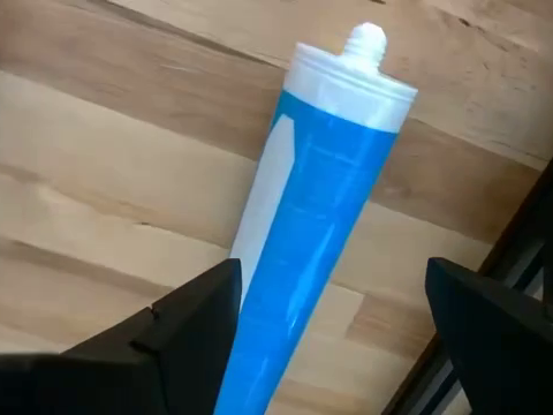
Which is nearer to us in this shot, the spot at (469,37) or the spot at (431,208)? -> Of the spot at (469,37) and the spot at (431,208), nearest the camera position is the spot at (469,37).
Would you say the spot at (387,353) sits under 150 mm away from the camera? Yes or no? -> No.
Please estimate how far the spot at (469,37) lies from the spot at (114,368). Report lengths in millimetres. -> Taking depth into account, the spot at (469,37) and the spot at (114,368) are 168 mm apart.
